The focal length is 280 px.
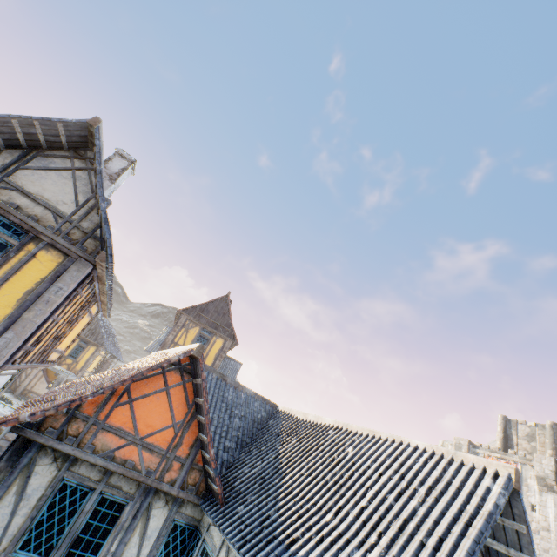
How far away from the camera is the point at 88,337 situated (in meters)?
25.5

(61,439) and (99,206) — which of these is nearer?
(61,439)

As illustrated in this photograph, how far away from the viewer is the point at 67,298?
7277 millimetres

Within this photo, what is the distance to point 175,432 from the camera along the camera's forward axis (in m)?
6.75

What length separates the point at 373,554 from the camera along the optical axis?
410cm

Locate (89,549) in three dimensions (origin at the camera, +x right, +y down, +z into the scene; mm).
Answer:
(-4020, 5757, 5914)

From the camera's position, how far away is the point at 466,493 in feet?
14.8

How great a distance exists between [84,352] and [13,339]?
74.6ft

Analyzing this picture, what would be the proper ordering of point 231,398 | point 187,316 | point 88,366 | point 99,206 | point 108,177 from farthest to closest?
point 88,366 → point 187,316 → point 108,177 → point 231,398 → point 99,206

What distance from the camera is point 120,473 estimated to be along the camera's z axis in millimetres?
6027

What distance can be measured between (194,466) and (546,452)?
41.9m

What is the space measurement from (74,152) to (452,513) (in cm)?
1165

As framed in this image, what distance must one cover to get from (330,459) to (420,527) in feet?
8.42

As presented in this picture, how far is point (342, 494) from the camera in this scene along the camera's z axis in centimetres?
540

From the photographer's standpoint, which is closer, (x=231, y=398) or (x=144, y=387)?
(x=144, y=387)

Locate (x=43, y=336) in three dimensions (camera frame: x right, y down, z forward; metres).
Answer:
(-6.54, 1.61, 7.76)

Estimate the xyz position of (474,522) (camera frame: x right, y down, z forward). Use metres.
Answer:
(2.85, 3.54, 4.04)

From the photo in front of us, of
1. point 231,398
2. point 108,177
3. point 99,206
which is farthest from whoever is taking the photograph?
point 108,177

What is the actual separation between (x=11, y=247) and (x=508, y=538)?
11.7 m

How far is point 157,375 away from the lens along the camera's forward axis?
6.90 meters

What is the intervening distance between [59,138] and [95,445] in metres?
7.64

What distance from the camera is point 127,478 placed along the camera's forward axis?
6527 millimetres

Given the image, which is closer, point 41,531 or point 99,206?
point 41,531
